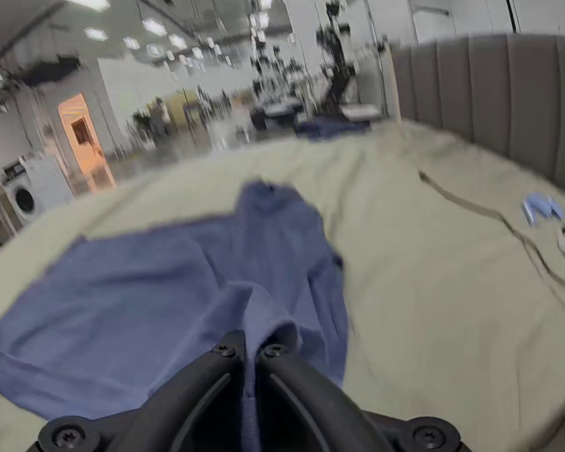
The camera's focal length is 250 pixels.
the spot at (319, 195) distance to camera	0.484 m
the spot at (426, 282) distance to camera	0.256 m
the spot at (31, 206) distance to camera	1.965 m
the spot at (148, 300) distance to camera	0.296 m
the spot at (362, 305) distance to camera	0.249 m
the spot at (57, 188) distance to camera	2.229 m
